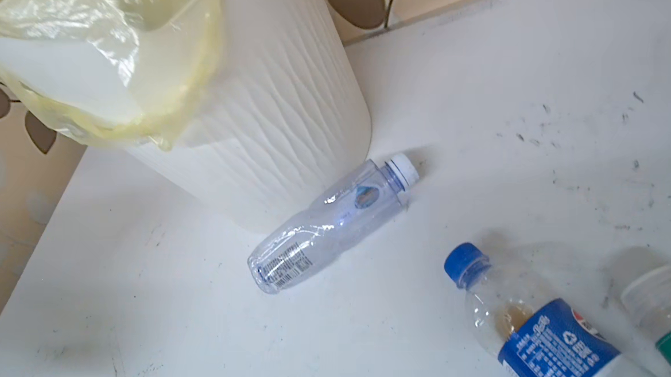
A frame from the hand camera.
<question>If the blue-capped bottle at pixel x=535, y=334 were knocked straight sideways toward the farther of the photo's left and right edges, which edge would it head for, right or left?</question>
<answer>left</answer>
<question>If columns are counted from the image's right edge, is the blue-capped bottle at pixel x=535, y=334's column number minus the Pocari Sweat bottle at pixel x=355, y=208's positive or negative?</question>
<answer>negative</answer>
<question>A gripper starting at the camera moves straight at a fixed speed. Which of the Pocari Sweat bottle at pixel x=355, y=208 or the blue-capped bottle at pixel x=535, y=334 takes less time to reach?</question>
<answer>the blue-capped bottle</answer>
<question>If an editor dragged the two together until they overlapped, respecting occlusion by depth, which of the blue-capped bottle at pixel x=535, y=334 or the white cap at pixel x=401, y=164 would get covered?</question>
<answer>the white cap</answer>
